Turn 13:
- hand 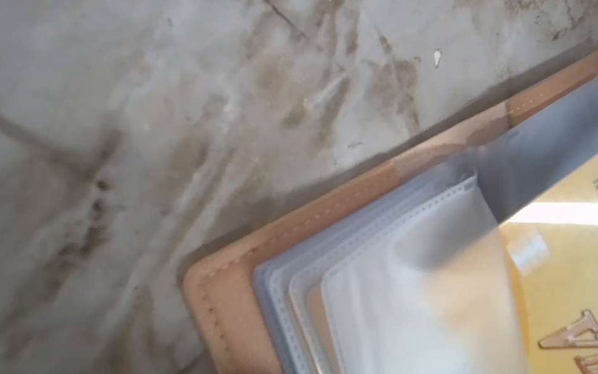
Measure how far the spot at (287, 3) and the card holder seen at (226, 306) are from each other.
~2.5in
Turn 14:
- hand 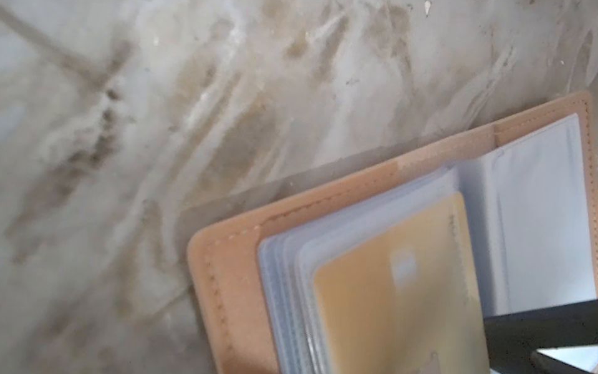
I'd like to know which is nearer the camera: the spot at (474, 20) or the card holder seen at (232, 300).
the card holder seen at (232, 300)
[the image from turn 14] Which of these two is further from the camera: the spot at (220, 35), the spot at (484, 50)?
the spot at (484, 50)
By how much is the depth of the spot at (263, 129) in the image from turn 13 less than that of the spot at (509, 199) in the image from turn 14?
1.3in
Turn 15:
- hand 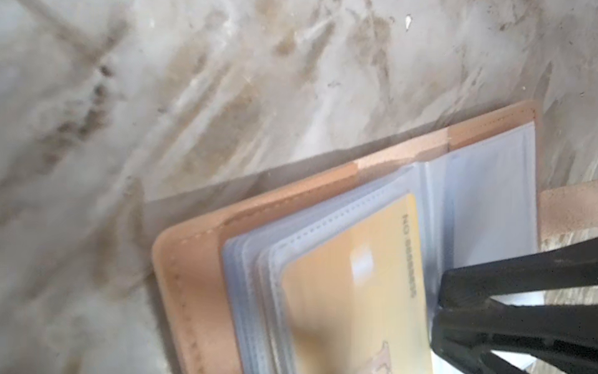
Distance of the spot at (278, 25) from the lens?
~4.0in
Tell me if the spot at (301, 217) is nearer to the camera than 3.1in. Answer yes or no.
no
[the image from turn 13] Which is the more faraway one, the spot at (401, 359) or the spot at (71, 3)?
the spot at (401, 359)
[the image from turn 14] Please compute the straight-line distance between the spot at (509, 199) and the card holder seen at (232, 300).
~3.5in
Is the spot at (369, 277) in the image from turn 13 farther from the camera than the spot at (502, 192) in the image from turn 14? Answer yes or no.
no
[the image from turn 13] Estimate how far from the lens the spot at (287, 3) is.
~3.8in
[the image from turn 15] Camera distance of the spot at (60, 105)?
~3.0in
